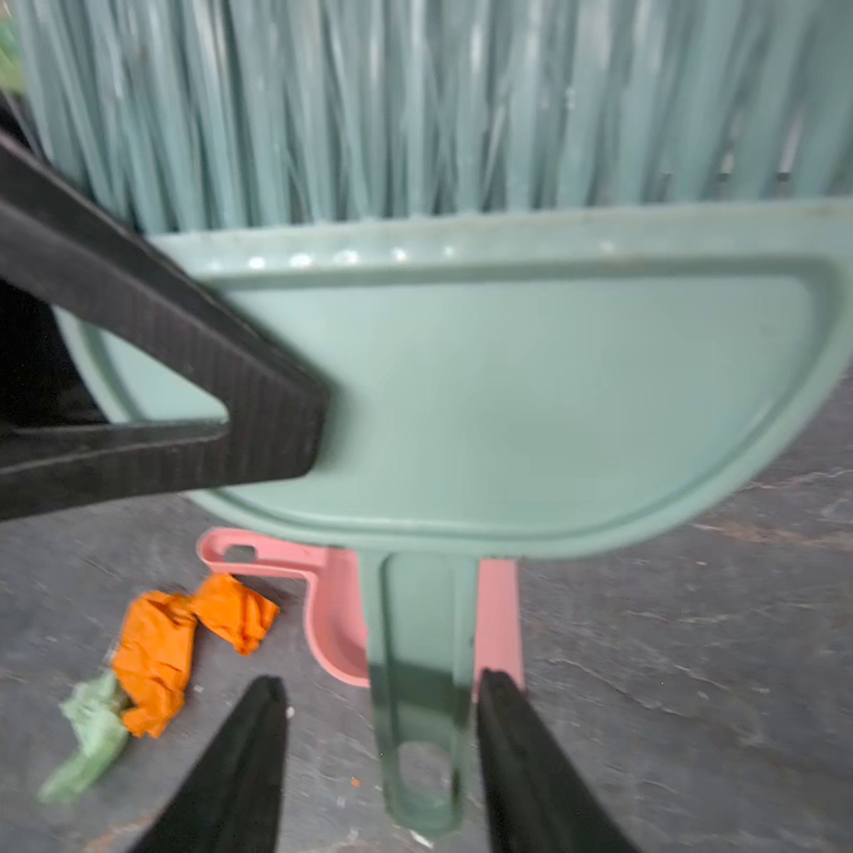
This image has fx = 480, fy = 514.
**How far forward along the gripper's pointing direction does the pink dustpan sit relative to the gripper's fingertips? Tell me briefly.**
Approximately 16.4 cm.

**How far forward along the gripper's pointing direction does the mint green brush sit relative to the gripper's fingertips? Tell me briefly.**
Approximately 0.7 cm.

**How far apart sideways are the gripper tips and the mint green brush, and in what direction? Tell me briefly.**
Probably 1.4 cm to the right.

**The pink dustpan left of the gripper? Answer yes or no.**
yes

